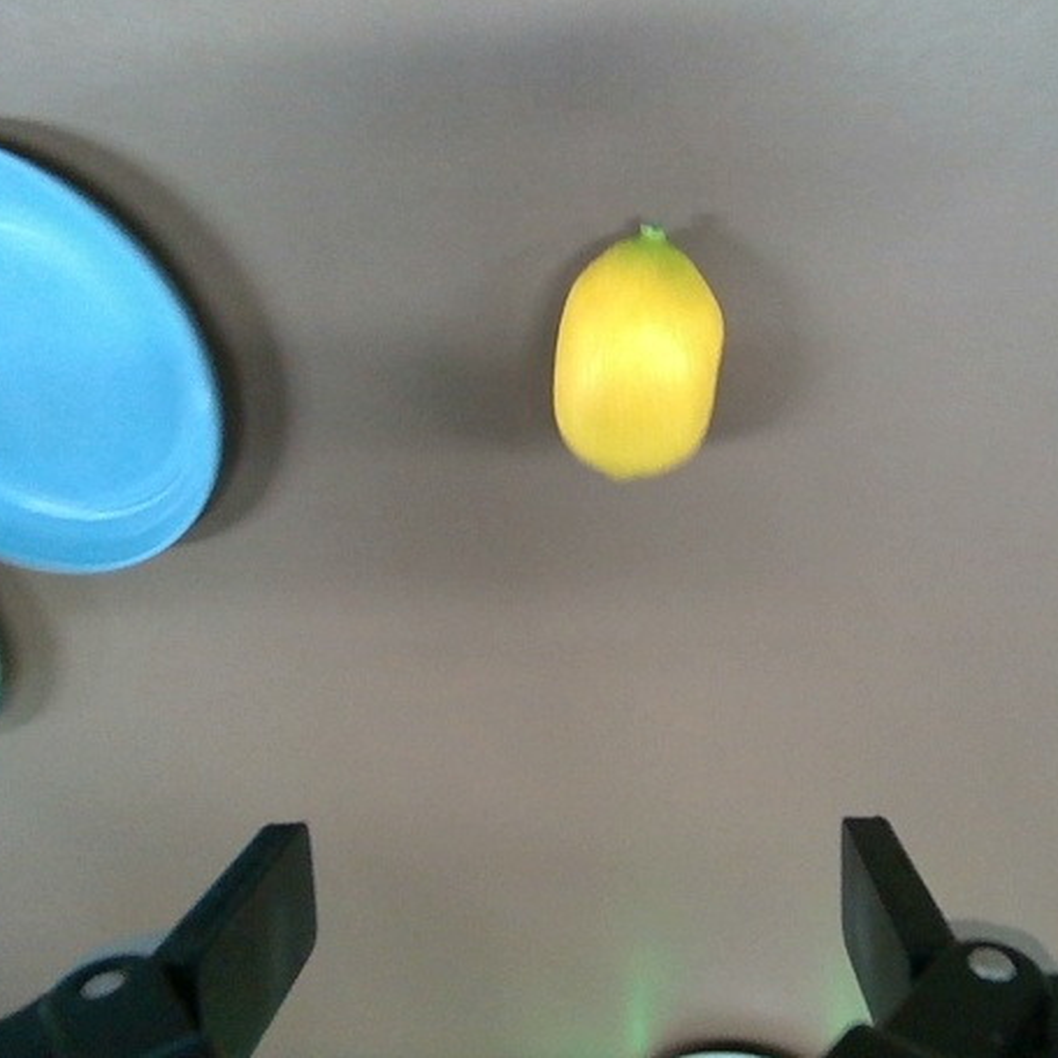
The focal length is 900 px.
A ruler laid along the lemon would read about 93 millimeters.
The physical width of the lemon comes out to 57 millimeters.
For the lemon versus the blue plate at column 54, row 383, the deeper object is the blue plate.
